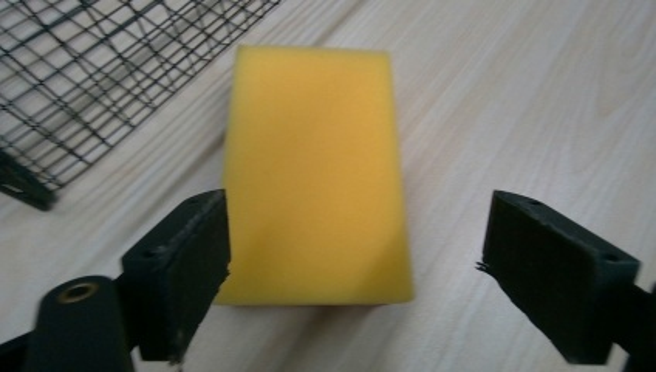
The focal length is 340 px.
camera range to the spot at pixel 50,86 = 16 centimeters
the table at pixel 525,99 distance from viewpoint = 19 centimeters
